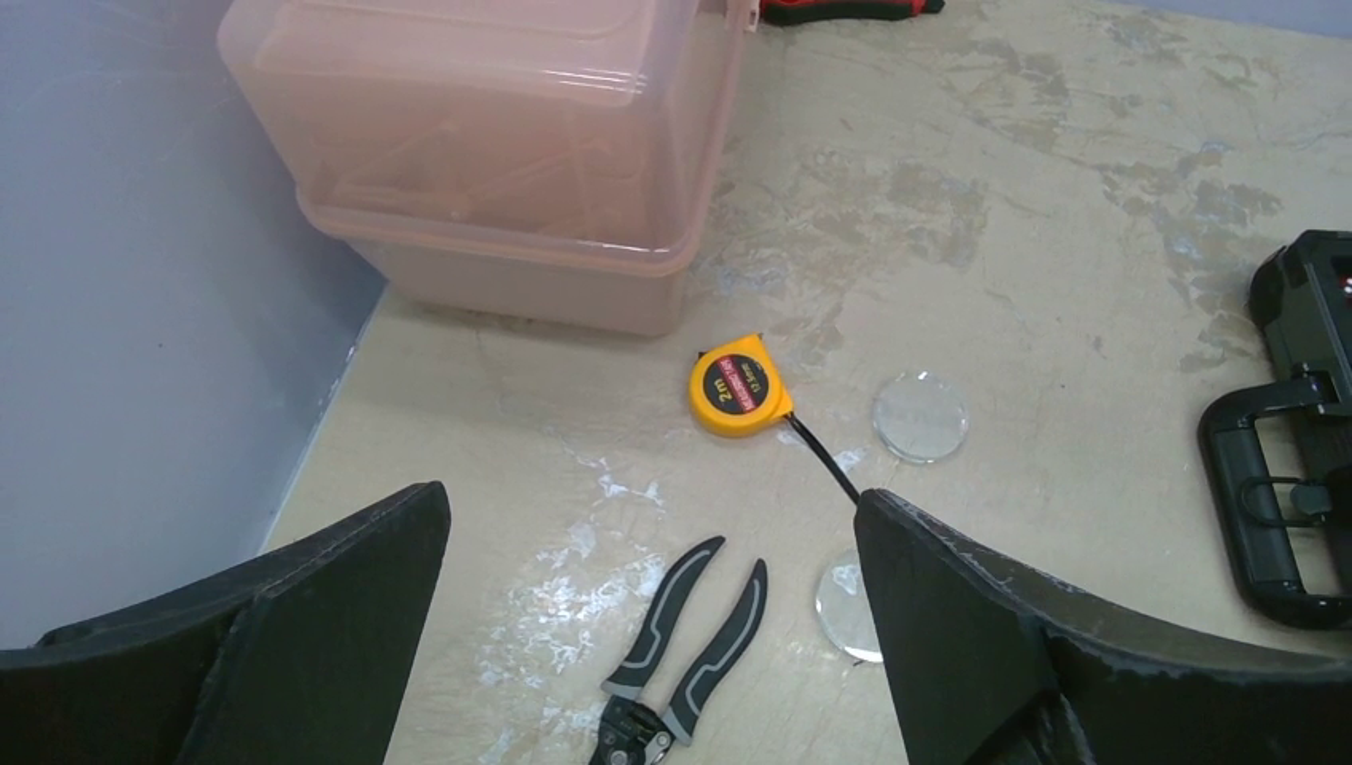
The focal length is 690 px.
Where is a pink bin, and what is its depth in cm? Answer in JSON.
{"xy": [495, 128], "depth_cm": 29.3}
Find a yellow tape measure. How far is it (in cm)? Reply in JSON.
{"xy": [738, 397], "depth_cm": 42.1}
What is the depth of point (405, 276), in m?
0.42
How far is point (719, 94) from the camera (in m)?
0.38
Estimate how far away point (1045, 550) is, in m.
0.40
